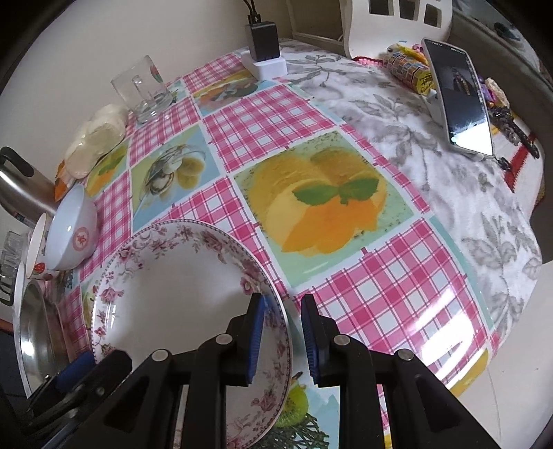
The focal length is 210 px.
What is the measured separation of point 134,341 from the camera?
138 millimetres

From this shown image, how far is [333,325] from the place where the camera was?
90 mm

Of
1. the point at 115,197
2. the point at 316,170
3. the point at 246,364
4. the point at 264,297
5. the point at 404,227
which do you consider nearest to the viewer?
the point at 246,364

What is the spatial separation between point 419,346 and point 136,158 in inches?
14.75

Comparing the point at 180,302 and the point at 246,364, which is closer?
the point at 246,364

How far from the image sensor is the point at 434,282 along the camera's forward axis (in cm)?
12.2

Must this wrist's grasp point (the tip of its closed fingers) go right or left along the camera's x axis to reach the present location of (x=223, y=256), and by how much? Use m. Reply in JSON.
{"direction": "left", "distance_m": 0.040}

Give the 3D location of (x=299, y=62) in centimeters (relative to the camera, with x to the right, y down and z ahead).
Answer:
(3.3, -31.1, 26.5)

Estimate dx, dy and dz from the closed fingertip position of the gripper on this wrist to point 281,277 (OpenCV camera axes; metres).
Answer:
(-0.001, -0.013, 0.017)

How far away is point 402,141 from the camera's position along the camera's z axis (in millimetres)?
171

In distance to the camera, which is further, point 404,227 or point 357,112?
point 357,112

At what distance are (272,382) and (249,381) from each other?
1.89 inches

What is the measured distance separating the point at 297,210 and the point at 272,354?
0.341 feet

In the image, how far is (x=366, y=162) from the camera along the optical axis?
0.551ft

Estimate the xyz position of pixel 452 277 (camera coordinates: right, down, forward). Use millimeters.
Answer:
(129, 26, 120)

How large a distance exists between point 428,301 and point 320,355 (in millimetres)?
100

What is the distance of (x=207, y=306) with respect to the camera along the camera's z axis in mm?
139

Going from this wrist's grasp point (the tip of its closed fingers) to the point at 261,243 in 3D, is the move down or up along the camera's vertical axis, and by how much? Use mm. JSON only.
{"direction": "up", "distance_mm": 36}

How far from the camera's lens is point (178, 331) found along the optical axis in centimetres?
13.7

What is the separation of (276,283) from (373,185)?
11.0cm

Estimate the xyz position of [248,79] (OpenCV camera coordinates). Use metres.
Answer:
(-0.050, -0.258, 0.259)

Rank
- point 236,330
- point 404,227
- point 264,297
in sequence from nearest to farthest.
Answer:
point 236,330
point 264,297
point 404,227

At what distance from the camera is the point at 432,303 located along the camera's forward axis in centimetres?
11.7

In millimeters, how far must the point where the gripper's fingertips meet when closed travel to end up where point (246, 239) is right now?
57

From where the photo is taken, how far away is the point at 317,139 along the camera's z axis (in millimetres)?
185

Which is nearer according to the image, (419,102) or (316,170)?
(316,170)

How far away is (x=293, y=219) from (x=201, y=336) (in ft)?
0.360
